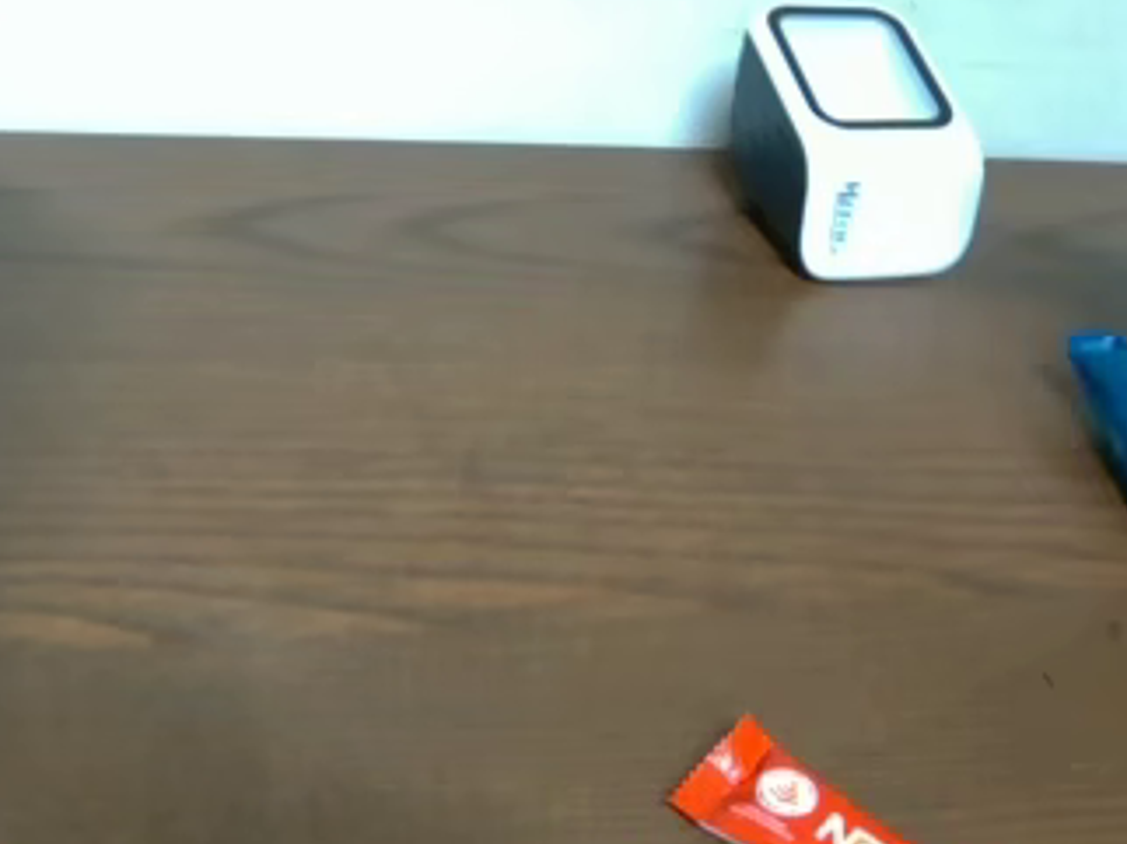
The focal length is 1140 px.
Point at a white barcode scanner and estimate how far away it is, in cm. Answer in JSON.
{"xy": [859, 155], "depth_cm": 48.1}
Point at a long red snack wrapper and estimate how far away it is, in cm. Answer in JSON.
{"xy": [757, 800], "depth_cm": 28.2}
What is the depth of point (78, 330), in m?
0.425
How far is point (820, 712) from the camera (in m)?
0.317
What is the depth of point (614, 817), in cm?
28.5
